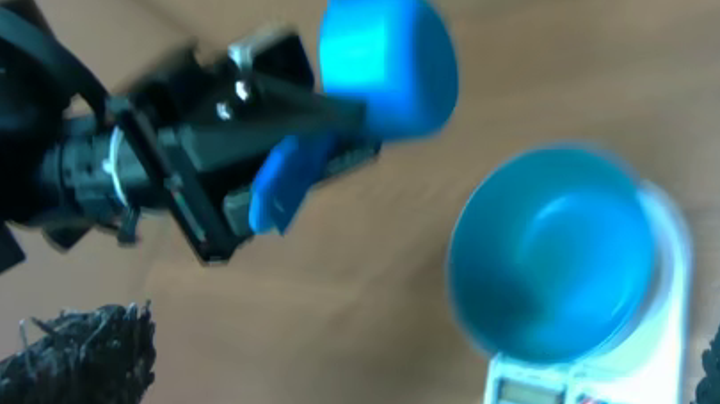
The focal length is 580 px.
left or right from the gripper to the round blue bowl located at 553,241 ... right
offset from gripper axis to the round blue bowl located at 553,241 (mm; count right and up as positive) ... 98, -223
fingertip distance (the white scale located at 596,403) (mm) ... 396
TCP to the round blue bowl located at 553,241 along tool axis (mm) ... 337
